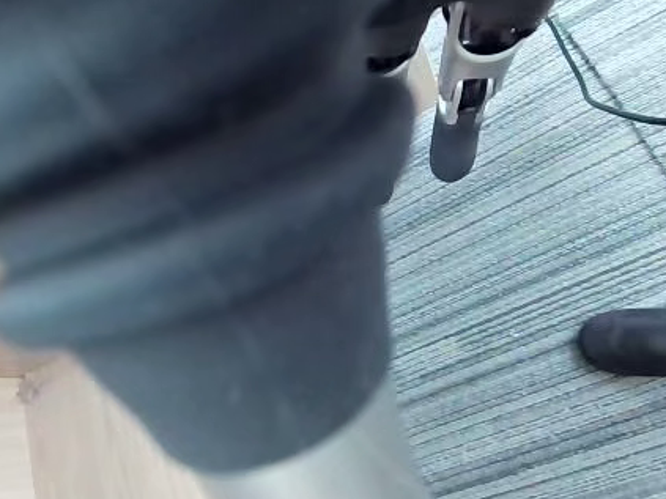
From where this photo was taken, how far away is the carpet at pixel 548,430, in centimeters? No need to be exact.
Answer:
53 centimeters
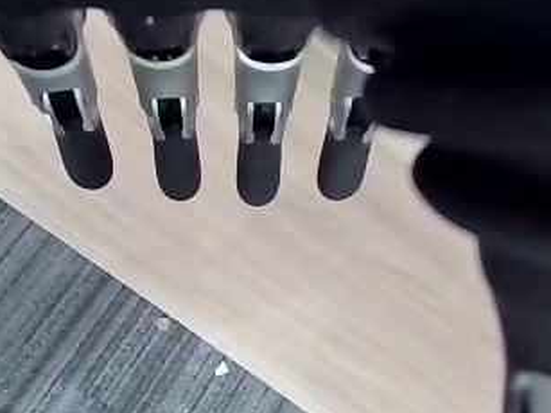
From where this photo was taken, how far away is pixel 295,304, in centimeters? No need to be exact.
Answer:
57 centimeters
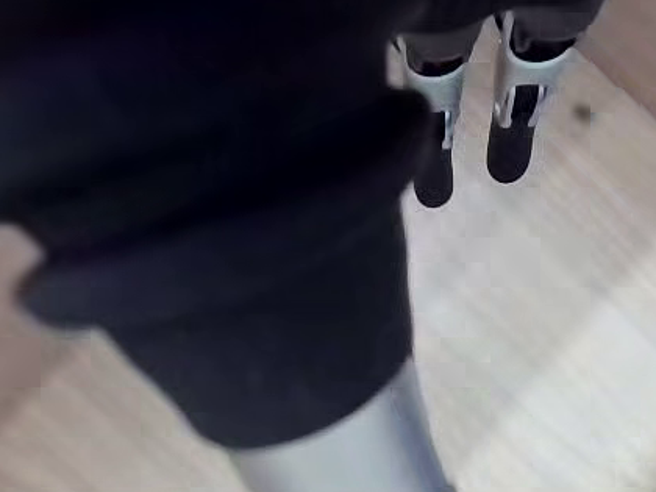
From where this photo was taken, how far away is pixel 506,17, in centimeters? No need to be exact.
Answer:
11 centimeters
